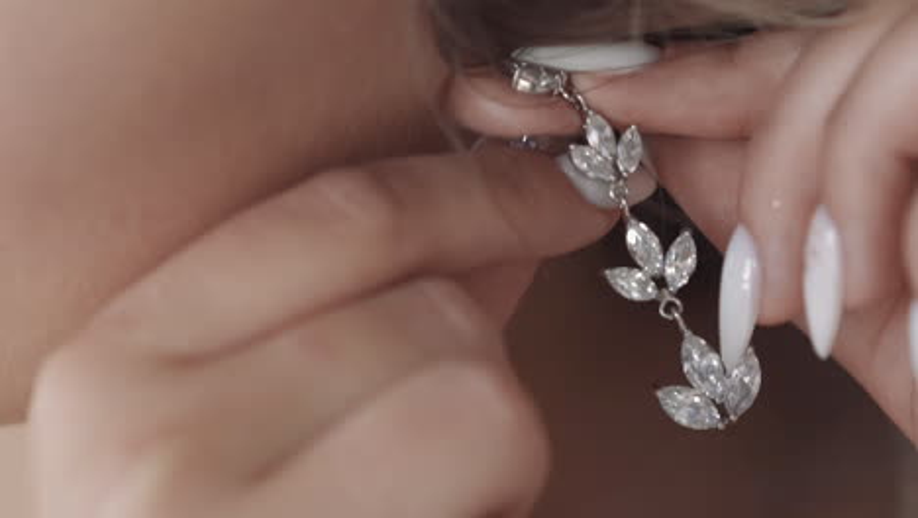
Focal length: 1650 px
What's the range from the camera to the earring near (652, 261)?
~24.0 cm.
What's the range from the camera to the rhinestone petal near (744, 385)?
~23.4 cm.
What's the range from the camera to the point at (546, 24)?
~23.6 cm.
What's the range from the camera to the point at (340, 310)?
~21.6 cm.
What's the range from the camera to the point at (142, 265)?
~22.3 cm.
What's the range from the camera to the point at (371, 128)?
~23.3 cm.
